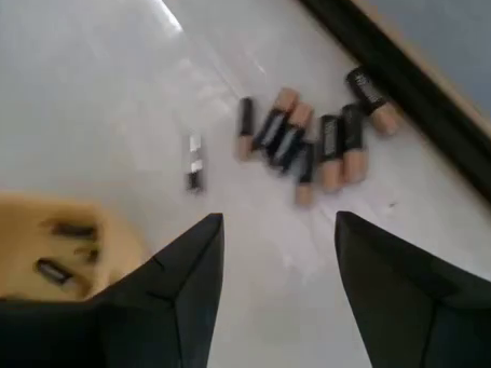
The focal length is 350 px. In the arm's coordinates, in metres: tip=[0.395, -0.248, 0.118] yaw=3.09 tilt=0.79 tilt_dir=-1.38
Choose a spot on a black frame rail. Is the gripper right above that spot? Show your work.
Black frame rail: pixel (442, 120)
Spot straight below the gripper: (309, 275)
Gap right in the image: about 0.086 m
Gap up in the image: about 0.084 m
Image right, in the arm's axes = (cos(yaw), sin(yaw)) = (cos(3.09), sin(3.09)) = (-0.999, 0.052)
Image up, in the arm's axes = (-sin(yaw), cos(yaw)) = (-0.052, -0.999)
Move = gap right * image right + gap up * image up = 0.086 * (-0.999, 0.052) + 0.084 * (-0.052, -0.999) = (-0.090, -0.079) m
New position = tip + move = (0.395, -0.248) + (-0.090, -0.079) = (0.305, -0.327) m
Distance to move = sqrt((-0.090)^2 + (-0.079)^2) = 0.120 m
Lined up (within 0.02 m)? 0.120 >= 0.02, so no
